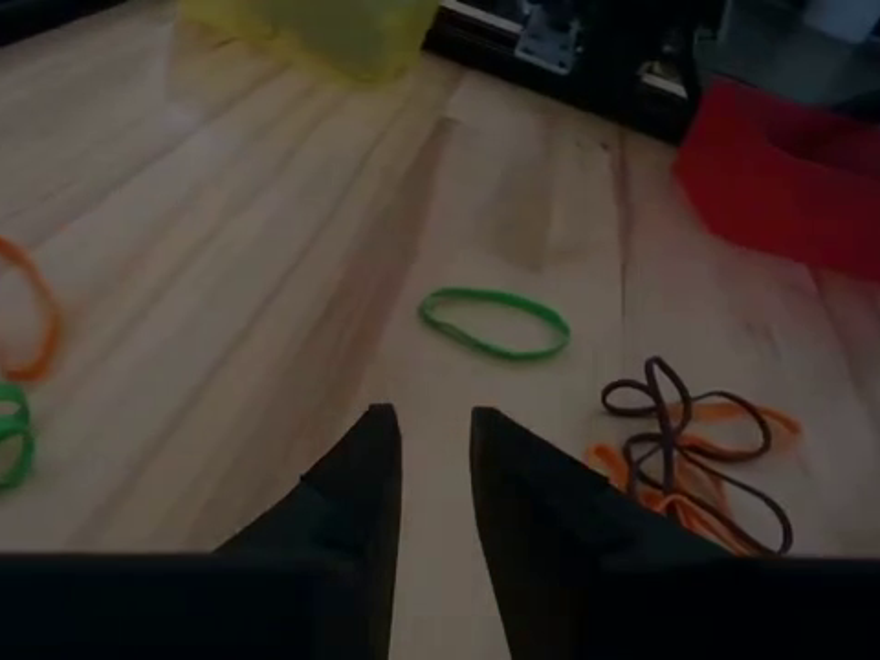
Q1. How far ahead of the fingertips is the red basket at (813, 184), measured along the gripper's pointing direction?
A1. 28.4 cm

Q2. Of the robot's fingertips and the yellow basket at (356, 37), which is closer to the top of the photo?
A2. The yellow basket at (356, 37)

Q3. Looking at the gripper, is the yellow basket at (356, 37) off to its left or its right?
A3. Left

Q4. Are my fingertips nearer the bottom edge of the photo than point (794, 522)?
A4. Nope

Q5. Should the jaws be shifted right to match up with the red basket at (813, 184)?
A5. Yep

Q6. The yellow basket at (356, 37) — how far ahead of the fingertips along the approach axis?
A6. 35.4 cm

